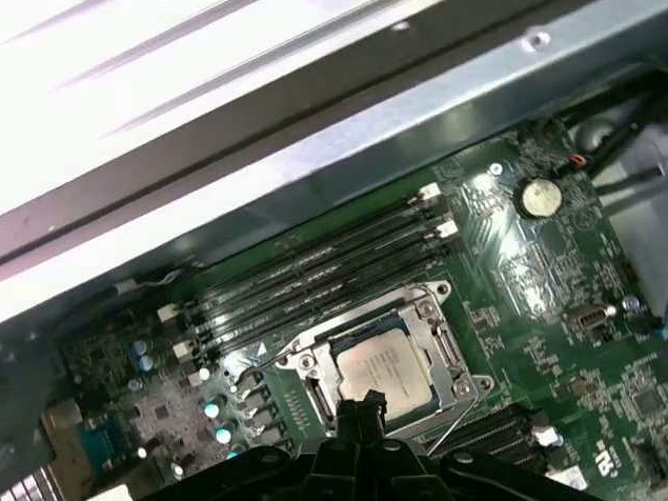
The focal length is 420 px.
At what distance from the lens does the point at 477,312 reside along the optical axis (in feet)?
0.738

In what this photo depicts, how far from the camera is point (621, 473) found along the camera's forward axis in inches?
8.69

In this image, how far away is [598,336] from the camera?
221 millimetres

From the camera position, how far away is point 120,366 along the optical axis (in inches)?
9.15

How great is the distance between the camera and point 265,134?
0.076m

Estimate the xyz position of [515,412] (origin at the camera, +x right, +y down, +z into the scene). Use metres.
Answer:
(0.096, 0.086, 0.219)

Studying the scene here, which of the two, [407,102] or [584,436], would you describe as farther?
[584,436]

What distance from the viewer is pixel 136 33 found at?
246 mm

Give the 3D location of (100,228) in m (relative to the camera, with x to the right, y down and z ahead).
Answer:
(-0.045, -0.004, 0.079)

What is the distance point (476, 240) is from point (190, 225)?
18.0 cm

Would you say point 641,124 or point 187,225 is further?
point 641,124

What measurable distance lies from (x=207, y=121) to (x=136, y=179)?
0.017 metres

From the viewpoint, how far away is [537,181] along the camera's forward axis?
21.8cm

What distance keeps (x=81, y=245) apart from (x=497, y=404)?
216mm

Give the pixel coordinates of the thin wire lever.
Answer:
[451,428]

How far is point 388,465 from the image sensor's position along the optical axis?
104 mm

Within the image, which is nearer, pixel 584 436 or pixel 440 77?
pixel 440 77

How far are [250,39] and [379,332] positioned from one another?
184 mm
